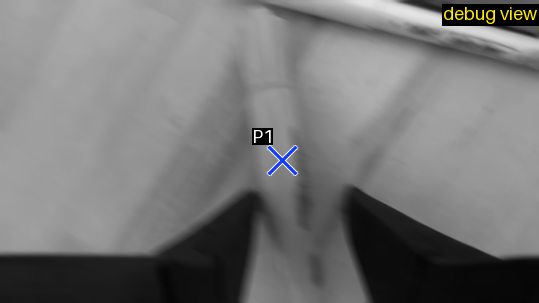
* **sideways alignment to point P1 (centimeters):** left: 0.7
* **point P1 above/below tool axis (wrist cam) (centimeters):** up: 2.3
